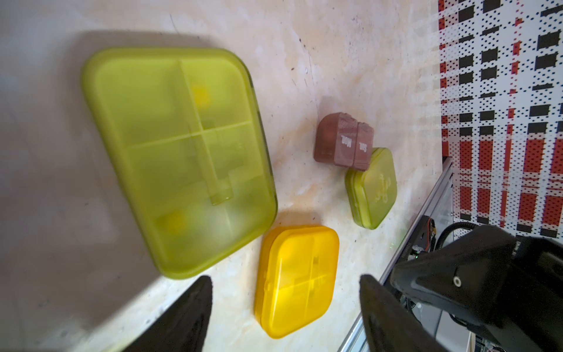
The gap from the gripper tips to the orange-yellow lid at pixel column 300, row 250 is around 5.1 cm.
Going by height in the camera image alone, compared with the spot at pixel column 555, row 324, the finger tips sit higher.
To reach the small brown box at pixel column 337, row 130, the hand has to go right.
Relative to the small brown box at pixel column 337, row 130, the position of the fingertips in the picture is lower.
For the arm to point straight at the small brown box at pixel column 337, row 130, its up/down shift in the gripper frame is 4.7 cm up.
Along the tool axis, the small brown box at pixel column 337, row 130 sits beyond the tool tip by 8.8 cm.
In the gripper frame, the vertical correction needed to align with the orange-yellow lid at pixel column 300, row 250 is 2.4 cm down.
